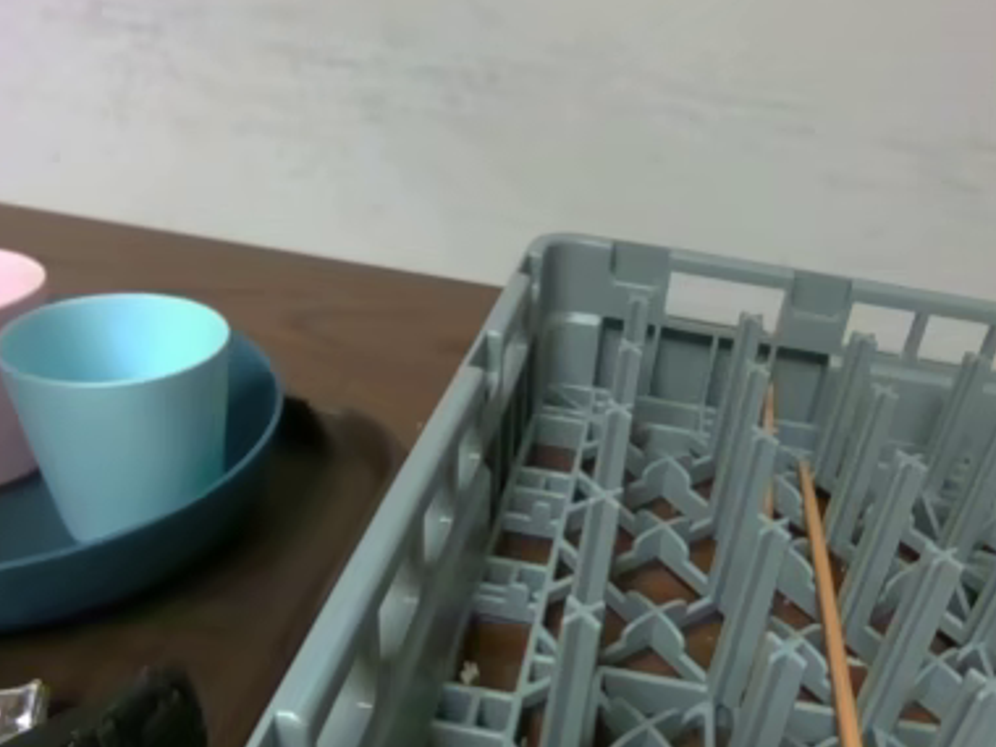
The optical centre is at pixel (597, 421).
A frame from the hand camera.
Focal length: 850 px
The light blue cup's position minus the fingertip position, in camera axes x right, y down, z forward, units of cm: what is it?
-19.2, -6.0, 24.1
